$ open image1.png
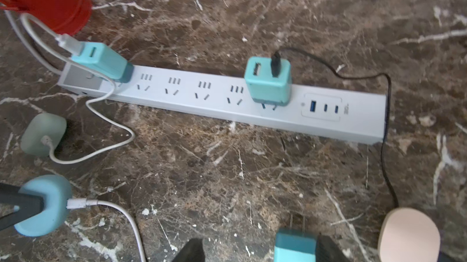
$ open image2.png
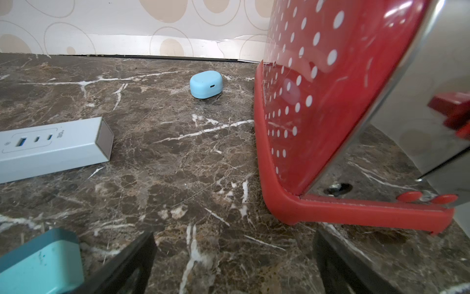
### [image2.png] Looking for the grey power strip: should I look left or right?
left

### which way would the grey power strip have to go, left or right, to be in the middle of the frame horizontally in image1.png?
left

